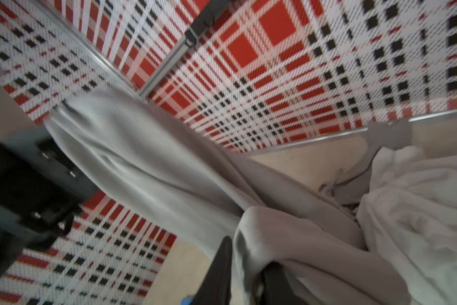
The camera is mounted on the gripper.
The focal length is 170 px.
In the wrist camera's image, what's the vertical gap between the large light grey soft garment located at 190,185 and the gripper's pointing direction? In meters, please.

Up by 0.011 m.

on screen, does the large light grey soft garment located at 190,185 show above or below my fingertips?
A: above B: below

A

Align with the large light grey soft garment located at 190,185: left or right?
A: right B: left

B

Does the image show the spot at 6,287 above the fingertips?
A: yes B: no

B

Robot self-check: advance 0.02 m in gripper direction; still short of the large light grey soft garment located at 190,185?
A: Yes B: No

A

